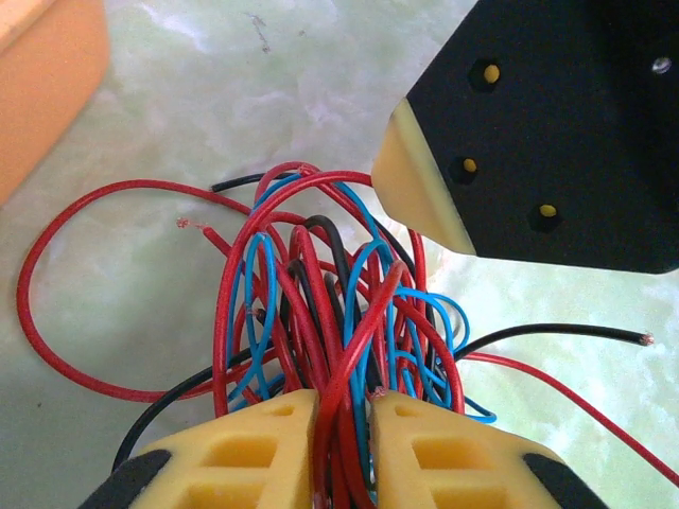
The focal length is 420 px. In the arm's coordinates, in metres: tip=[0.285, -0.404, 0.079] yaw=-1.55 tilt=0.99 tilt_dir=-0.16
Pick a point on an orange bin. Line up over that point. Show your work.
Orange bin: pixel (53, 39)
Where the gripper would land: (344, 384)
Offset right in the image ≈ -0.090 m
Offset up in the image ≈ 0.096 m
Image right, in the arm's axes = (cos(yaw), sin(yaw)) = (cos(-1.55), sin(-1.55)) = (0.021, -1.000)
Image up, in the arm's axes = (-sin(yaw), cos(yaw)) = (1.000, 0.021)
Move = offset right × image right + offset up × image up = -0.090 × (0.021, -1.000) + 0.096 × (1.000, 0.021) = (0.094, 0.092) m
Target = tip + move = (0.285, -0.404) + (0.094, 0.092) = (0.379, -0.312) m
Length of the move = √(0.094² + 0.092²) = 0.132 m
Lined up before the move (within 0.02 m)? 0.132 ≥ 0.02, so no
